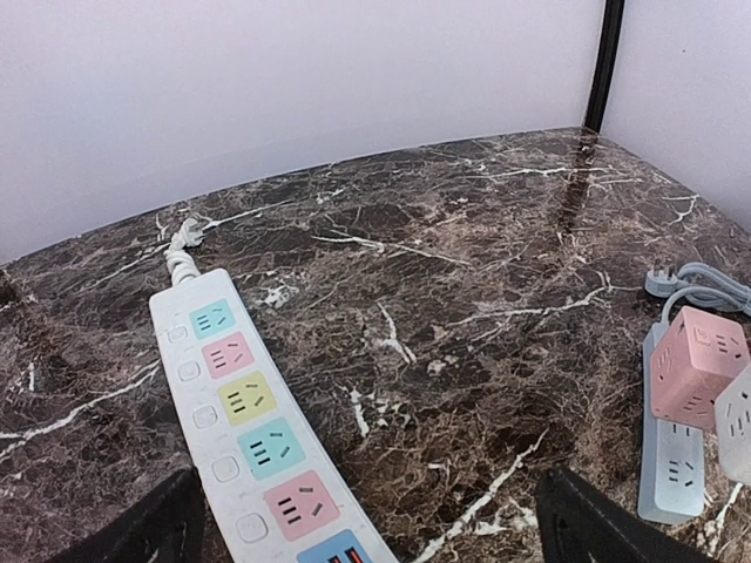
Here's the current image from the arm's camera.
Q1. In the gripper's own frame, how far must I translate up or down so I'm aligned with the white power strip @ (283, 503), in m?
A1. 0.108 meters down

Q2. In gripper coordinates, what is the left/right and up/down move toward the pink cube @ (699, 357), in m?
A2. 0.209 meters to the right / 0.034 meters down

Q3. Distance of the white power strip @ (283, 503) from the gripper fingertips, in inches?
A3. 5.4 inches

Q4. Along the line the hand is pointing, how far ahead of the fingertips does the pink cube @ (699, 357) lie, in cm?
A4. 9.4 centimeters

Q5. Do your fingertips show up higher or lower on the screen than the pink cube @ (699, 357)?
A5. lower

